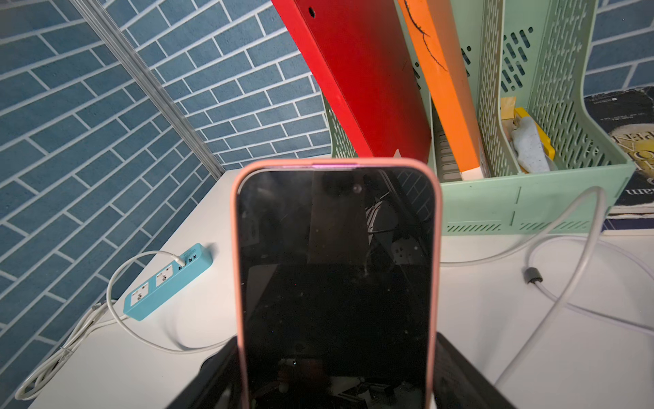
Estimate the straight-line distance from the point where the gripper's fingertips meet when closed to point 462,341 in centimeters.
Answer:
21.1

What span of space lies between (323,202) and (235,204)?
0.099ft

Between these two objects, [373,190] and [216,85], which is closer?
[373,190]

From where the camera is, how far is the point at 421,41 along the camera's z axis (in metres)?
0.189

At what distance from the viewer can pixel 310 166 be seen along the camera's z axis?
7.7 centimetres

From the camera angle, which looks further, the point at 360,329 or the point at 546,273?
the point at 546,273

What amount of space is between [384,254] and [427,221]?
1.8 cm

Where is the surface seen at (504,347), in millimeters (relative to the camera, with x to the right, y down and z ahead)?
(170, 122, 224)

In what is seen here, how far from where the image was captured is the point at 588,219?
0.811 ft

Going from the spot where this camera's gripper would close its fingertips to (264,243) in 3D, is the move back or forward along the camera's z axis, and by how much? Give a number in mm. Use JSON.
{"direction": "back", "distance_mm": 17}

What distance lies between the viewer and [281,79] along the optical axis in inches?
20.51

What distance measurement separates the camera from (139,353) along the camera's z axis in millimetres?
377

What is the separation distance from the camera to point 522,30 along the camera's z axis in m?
0.348

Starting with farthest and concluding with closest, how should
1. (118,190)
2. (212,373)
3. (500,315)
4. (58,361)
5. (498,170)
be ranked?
(118,190)
(58,361)
(498,170)
(500,315)
(212,373)

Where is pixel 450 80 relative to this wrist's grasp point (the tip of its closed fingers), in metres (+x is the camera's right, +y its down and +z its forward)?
(0.105, -0.159, 0.107)

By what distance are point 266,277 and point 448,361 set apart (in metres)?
0.067

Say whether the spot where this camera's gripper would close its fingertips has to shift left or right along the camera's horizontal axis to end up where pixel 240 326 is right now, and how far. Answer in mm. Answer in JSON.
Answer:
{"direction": "left", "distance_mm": 33}

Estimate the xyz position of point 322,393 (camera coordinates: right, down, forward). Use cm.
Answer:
(-0.3, 6.1, 8.4)

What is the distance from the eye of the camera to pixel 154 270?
518 mm

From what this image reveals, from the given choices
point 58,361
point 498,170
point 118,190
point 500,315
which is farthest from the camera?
point 118,190

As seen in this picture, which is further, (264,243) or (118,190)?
(118,190)

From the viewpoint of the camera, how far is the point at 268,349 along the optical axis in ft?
0.270

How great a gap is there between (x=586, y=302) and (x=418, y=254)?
27.3cm

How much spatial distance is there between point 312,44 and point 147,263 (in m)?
0.643

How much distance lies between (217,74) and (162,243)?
44.4 cm

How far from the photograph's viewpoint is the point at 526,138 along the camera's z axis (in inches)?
12.80

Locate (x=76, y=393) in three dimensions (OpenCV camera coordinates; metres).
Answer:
(-0.411, 0.270, 0.369)
